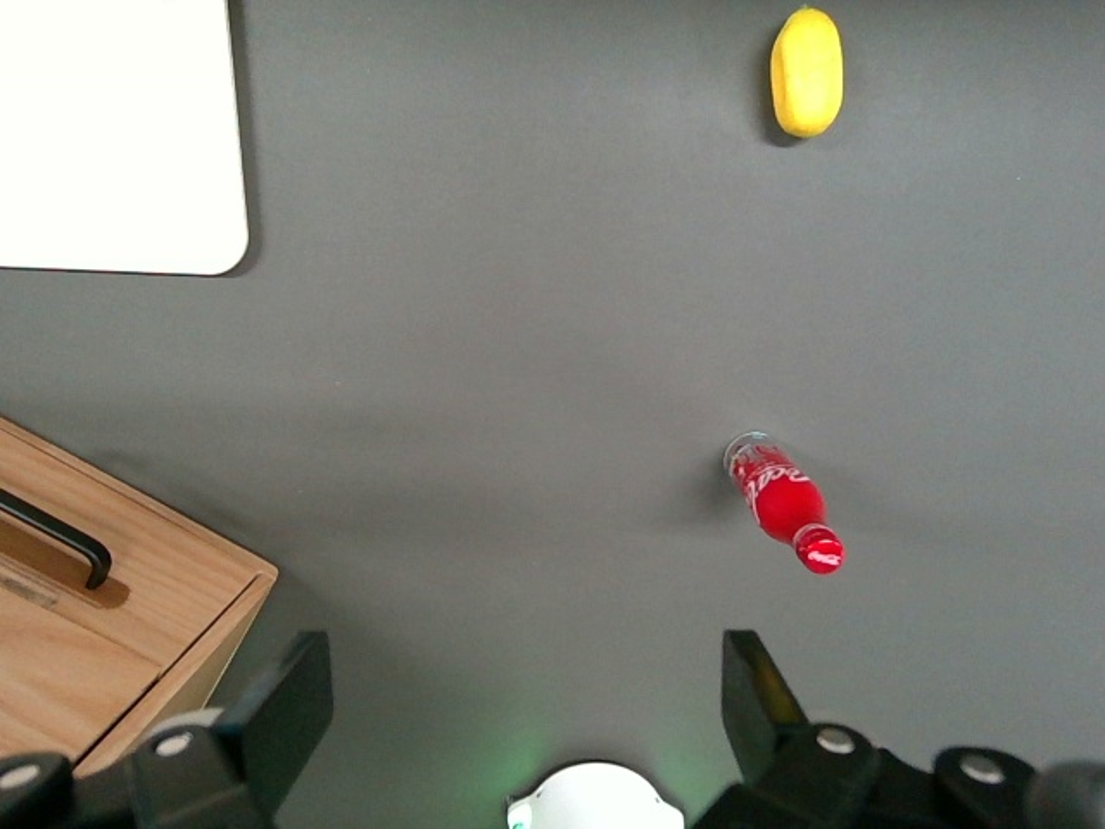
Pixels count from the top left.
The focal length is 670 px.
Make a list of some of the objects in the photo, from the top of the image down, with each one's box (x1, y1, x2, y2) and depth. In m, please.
1. white plastic device: [0, 0, 249, 275], 0.525 m
2. yellow mango: [770, 7, 843, 138], 0.469 m
3. wooden drawer cabinet: [0, 420, 276, 774], 0.435 m
4. red soda bottle: [723, 432, 846, 575], 0.475 m

